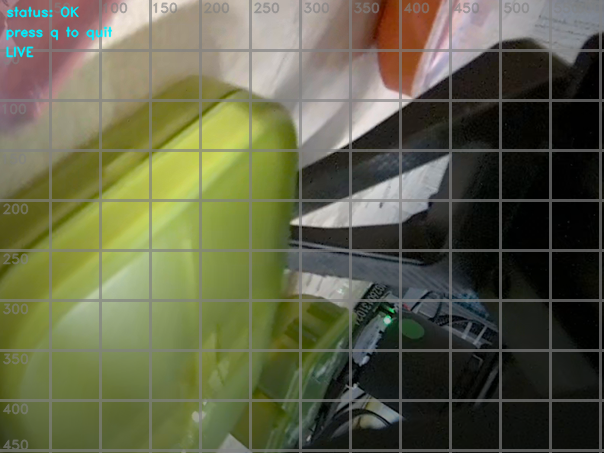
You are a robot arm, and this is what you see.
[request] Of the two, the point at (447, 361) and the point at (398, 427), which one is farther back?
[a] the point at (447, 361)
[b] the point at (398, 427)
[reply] [a] the point at (447, 361)
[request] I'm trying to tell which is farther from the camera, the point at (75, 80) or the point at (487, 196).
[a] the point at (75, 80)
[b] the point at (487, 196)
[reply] [b] the point at (487, 196)
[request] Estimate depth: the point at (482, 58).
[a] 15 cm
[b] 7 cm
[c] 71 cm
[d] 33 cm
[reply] [a] 15 cm
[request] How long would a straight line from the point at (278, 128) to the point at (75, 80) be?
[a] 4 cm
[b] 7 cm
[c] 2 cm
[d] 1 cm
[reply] [a] 4 cm
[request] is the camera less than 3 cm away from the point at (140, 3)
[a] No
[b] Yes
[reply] [a] No
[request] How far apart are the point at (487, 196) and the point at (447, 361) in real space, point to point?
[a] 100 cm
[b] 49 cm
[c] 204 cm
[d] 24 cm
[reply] [d] 24 cm
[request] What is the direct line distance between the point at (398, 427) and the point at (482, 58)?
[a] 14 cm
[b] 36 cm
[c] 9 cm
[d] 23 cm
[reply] [c] 9 cm
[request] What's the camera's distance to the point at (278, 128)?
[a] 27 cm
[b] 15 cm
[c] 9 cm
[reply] [c] 9 cm
